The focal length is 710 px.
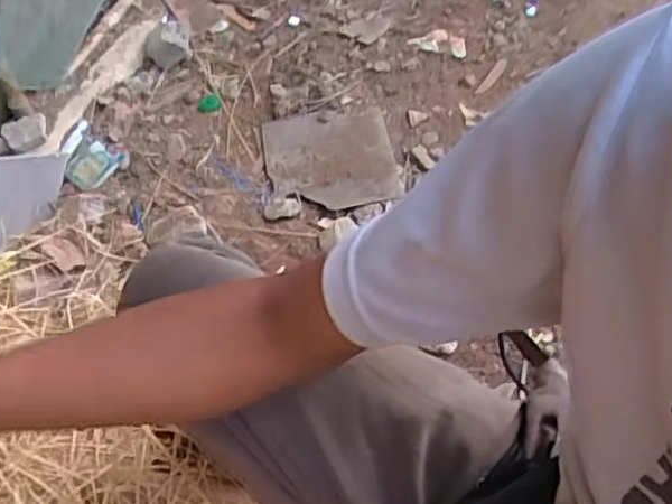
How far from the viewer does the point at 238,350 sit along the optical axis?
0.424m

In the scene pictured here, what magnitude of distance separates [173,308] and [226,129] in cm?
84.9

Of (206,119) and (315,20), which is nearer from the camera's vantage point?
(206,119)

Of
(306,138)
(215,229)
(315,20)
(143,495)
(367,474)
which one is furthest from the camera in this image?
(315,20)

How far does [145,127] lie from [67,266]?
0.279m

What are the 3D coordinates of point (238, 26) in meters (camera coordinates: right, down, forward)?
(-0.190, -0.437, 1.371)

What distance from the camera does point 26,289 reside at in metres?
0.992

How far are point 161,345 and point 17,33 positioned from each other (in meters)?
0.936

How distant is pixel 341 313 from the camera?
390mm

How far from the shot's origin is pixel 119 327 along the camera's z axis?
1.432ft

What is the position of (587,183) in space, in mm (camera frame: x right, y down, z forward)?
(102, -28, 293)

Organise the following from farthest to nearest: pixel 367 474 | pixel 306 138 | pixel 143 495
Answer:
pixel 306 138 > pixel 143 495 > pixel 367 474

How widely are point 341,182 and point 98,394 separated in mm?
796

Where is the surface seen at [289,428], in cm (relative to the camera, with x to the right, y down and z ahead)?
(-3.4, 12.7, 51.1)

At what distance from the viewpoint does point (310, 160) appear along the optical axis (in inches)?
47.14

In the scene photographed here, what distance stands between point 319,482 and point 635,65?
1.192 ft

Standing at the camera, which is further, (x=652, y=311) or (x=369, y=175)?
(x=369, y=175)

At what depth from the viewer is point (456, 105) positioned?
1.273 metres

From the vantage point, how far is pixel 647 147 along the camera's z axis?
0.938ft

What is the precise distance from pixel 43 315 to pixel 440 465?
66.0cm

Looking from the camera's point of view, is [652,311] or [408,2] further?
[408,2]

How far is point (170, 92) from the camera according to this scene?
4.169ft

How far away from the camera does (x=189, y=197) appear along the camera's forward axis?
1.157m
